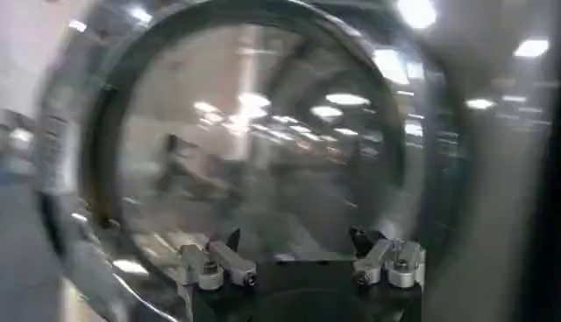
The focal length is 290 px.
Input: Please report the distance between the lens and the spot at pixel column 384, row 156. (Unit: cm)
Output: 21.8 cm
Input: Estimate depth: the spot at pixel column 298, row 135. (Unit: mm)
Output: 223 mm
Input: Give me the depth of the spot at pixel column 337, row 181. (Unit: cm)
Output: 22.4 cm
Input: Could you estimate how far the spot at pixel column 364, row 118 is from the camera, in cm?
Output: 21.8 cm
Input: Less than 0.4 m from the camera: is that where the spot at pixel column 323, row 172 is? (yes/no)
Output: yes
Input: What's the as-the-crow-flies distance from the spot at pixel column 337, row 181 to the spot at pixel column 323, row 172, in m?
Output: 0.013 m
